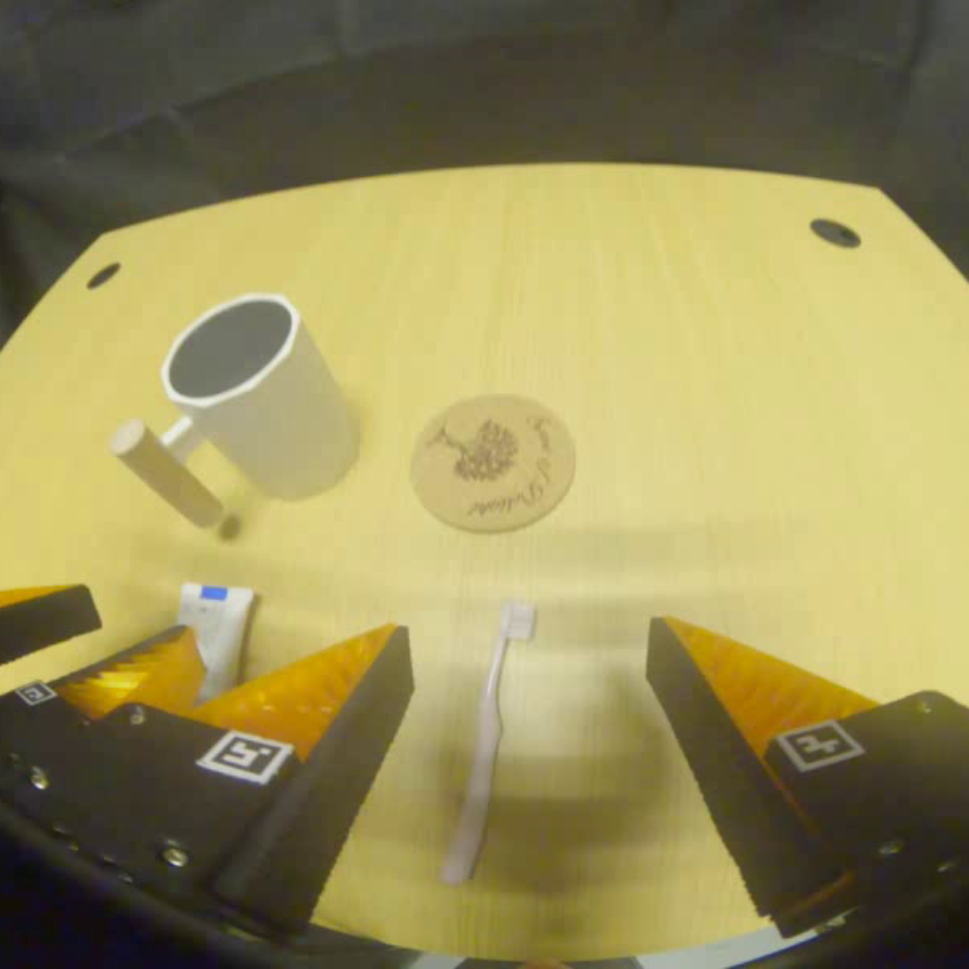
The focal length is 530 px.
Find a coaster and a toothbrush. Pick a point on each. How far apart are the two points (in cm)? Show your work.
Coaster: at (494, 451), depth ≈ 27.1 cm
Toothbrush: at (515, 619), depth ≈ 22.1 cm
Difference in the image plane ≈ 8.4 cm
Depth difference = 27.1 - 22.1 = 5.0 cm
Straight-line distance = sqrt(difference in the image plane^2 + depth difference^2) = sqrt(8.4^2 + 5.0^2) = 9.8 cm
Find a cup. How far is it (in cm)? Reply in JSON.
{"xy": [251, 387], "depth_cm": 18.7}
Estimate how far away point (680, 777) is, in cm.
17.1
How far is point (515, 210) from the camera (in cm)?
47.0
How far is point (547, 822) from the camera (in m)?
0.164
